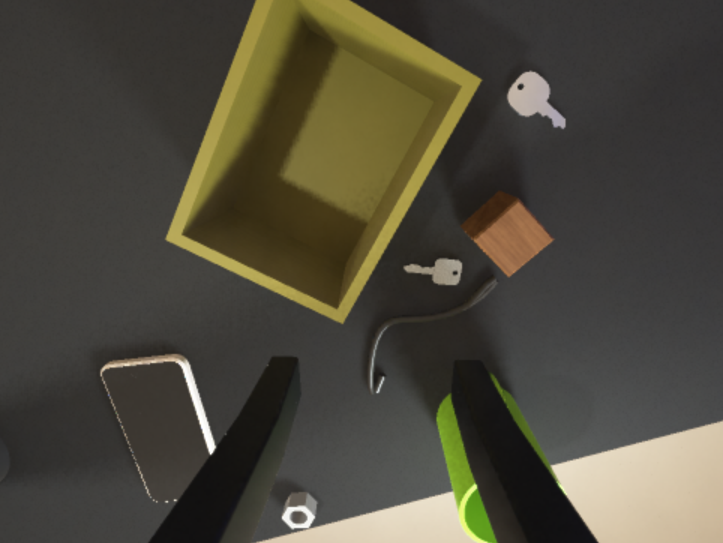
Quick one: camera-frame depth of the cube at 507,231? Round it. Approximately 22 cm.
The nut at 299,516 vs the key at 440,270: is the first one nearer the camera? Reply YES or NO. NO.
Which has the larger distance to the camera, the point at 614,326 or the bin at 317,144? The point at 614,326.
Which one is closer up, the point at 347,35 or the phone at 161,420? The point at 347,35.
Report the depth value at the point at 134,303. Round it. Approximately 28 cm.
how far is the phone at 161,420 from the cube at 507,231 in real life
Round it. Approximately 31 cm.
